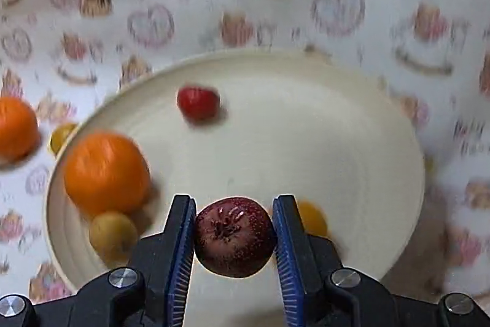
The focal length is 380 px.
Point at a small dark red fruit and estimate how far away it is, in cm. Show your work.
Position in the image: (234, 235)
Edge pixels: (234, 196), (234, 278)
Span in pixels = 278 − 196 = 82 px
Real span ≈ 2.6 cm
Depth = focal length × real span / span in pixels = 380 × 2.6 / 82 = 12.0 cm
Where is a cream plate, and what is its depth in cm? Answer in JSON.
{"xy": [357, 137], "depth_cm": 20.5}
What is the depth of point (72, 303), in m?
0.074
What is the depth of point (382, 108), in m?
0.203
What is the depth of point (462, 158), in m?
0.221
